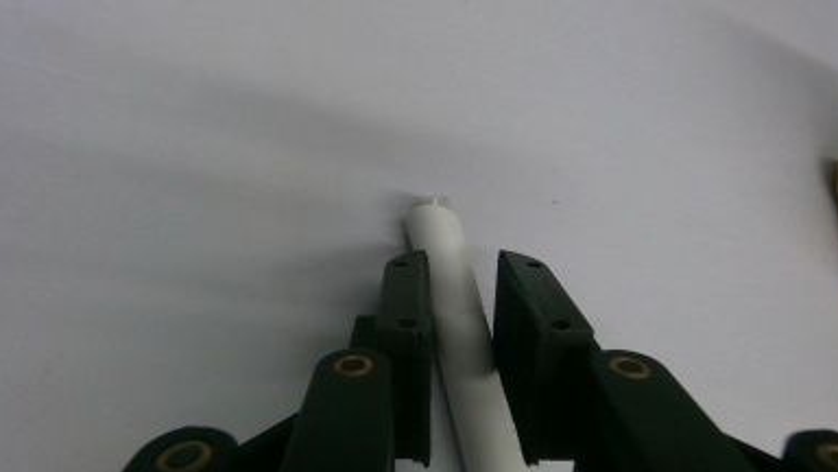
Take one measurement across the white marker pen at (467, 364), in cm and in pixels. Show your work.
Physical size ≈ 1.0 cm
Endpoints: (441, 371), (492, 358)
Apparent size = √((492 - 441)² + (371 - 358)²) = 53 px
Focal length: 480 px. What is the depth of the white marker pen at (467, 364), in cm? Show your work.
Distance = focal length × physical size / apparent size = 480 × 1.0 / 53 = 9.1 cm
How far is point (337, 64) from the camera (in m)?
0.129
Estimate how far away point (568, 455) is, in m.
0.079
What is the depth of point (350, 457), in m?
0.053
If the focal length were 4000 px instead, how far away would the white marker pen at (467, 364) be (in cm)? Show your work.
Distance = focal length × physical size / apparent size = 4000 × 1.0 / 53 = 75.5 cm
